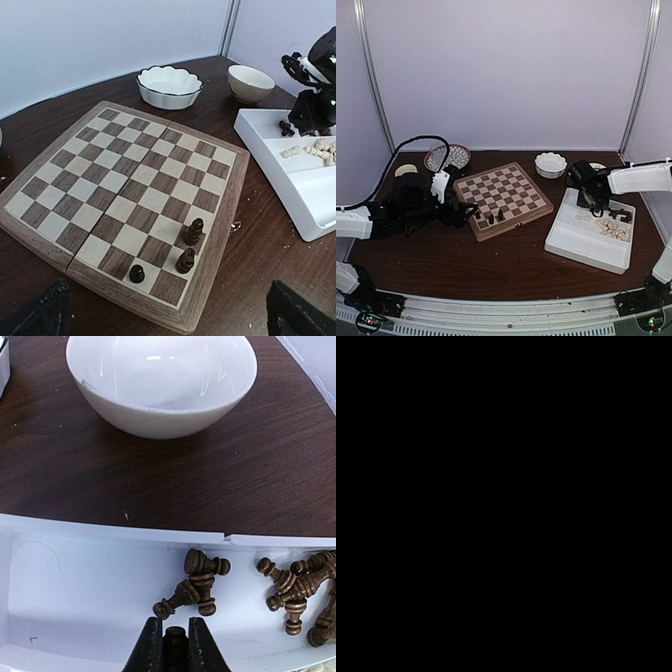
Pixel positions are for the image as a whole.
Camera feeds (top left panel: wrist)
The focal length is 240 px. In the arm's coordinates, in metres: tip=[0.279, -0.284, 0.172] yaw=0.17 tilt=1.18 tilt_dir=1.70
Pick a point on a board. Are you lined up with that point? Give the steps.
Board: pixel (126, 175)
Where the gripper would land if lowered vertically: (153, 330)
Gap right in the image ≈ -0.046 m
Gap up in the image ≈ 0.186 m
Image right, in the arm's axes = (cos(yaw), sin(yaw)) = (cos(0.17), sin(0.17)) = (0.986, 0.169)
Image up, in the arm's axes = (-sin(yaw), cos(yaw)) = (-0.169, 0.986)
Move = gap right * image right + gap up * image up = -0.046 * (0.986, 0.169) + 0.186 * (-0.169, 0.986) = (-0.077, 0.176) m
Target = tip + move = (0.279, -0.284) + (-0.077, 0.176) = (0.202, -0.108) m
Distance to move = sqrt((-0.077)^2 + 0.176^2) = 0.192 m
Lined up (within 0.02 m)? 0.192 >= 0.02, so no
